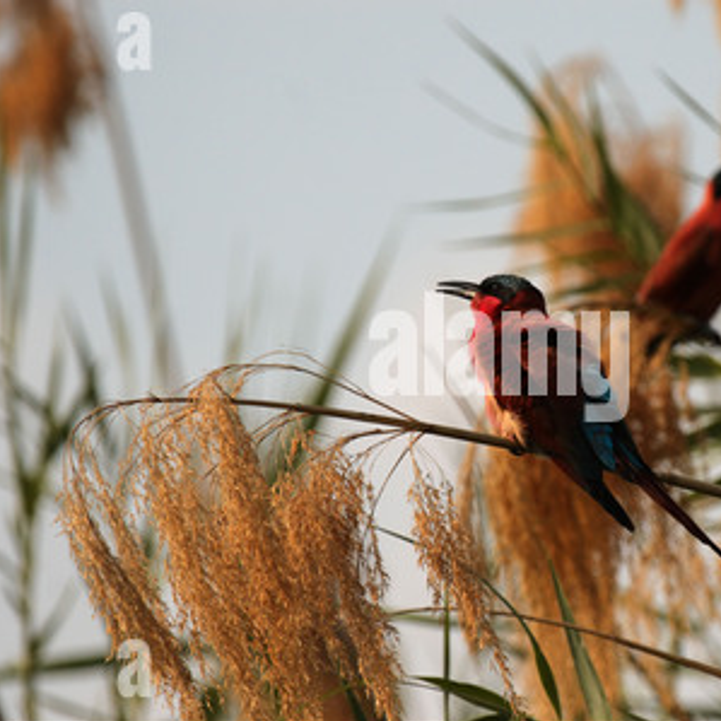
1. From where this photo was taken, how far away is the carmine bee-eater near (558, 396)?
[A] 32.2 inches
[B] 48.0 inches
A
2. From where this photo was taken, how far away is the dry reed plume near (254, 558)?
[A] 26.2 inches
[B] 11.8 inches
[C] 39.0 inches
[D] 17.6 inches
A
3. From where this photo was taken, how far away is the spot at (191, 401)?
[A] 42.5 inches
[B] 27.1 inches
B
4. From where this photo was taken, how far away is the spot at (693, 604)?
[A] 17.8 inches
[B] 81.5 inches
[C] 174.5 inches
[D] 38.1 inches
D
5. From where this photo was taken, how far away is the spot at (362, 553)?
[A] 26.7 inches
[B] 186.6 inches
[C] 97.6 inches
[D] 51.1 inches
A
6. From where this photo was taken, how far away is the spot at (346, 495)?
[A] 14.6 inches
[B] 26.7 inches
B
